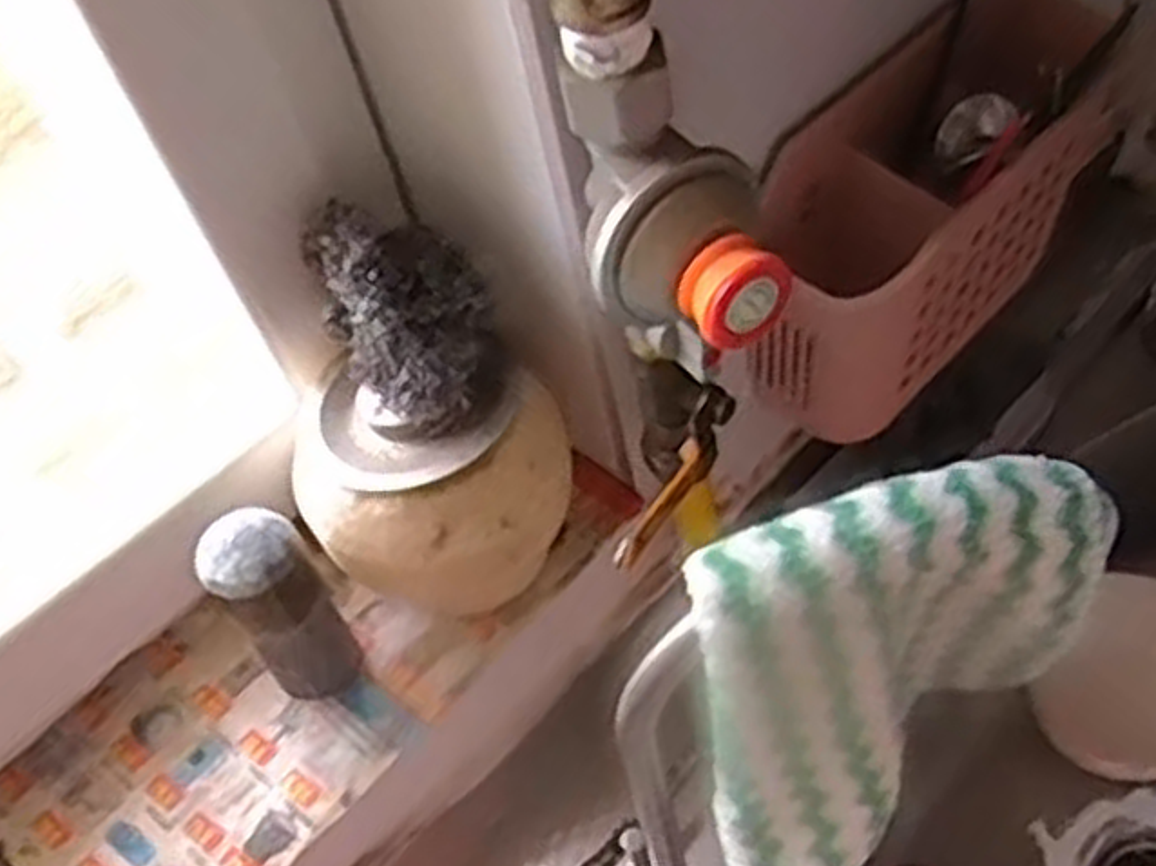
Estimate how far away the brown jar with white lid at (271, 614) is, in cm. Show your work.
Endpoints: (218, 517), (351, 688)
Physical span ~ 8.5 cm
Span in the image = sqrt((351 - 218)**2 + (688 - 517)**2) = 217 px
Focal length ~ 1270 px
Depth = focal length * physical span / span in the image = 1270 * 8.5 / 217 = 49.7 cm
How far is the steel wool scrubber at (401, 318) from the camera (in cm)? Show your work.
Endpoints: (337, 198), (449, 434)
Physical span ~ 9.7 cm
Span in the image = sqrt((449 - 337)**2 + (434 - 198)**2) = 261 px
Depth = focal length * physical span / span in the image = 1270 * 9.7 / 261 = 47.2 cm
